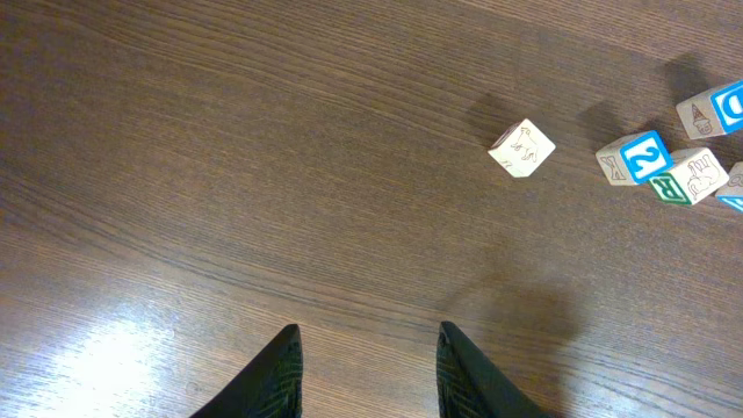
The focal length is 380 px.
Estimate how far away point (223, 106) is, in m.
0.304
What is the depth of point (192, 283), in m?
0.313
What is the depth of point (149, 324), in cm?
31.6
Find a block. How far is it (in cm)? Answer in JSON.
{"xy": [523, 149], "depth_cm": 26.9}
